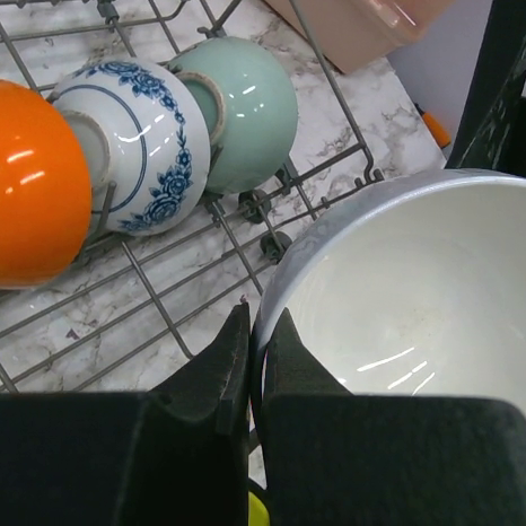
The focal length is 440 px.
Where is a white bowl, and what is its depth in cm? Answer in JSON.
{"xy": [136, 120], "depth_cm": 25.3}
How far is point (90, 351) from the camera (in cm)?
33.1
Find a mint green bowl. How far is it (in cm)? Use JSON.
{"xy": [255, 128], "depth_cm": 31.2}
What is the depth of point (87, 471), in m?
0.030
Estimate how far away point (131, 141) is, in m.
0.253
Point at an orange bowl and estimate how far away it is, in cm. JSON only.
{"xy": [5, 190], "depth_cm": 21.0}
